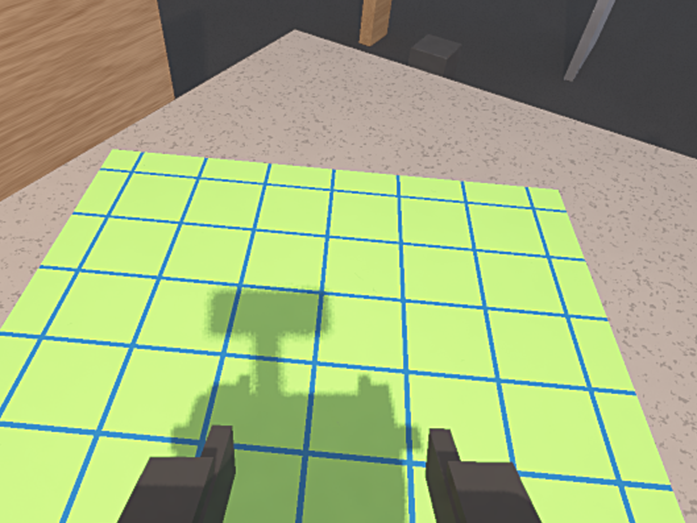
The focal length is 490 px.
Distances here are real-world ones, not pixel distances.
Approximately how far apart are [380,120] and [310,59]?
13.1 centimetres

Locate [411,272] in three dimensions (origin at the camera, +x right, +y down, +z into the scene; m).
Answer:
(0.042, 0.007, 0.333)

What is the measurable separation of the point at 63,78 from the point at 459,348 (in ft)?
1.910

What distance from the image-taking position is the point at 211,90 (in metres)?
0.473

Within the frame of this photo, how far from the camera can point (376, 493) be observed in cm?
23.1

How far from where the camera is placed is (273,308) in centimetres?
30.0

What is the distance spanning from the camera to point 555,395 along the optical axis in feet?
0.912

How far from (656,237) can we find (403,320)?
216 millimetres

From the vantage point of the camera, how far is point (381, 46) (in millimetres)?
2636

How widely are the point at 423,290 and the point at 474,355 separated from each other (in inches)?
2.11

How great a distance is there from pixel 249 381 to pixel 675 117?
106.33 inches

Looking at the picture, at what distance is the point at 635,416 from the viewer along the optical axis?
10.78 inches

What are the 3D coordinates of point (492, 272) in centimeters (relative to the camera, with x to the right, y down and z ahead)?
(9.7, 0.8, 34.0)

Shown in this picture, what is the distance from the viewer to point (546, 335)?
0.307 meters

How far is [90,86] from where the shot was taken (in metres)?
0.634

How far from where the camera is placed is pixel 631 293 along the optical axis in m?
0.338

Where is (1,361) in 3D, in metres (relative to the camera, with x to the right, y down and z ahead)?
(-0.188, 0.055, 0.258)

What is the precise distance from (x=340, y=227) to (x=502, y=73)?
8.151 ft
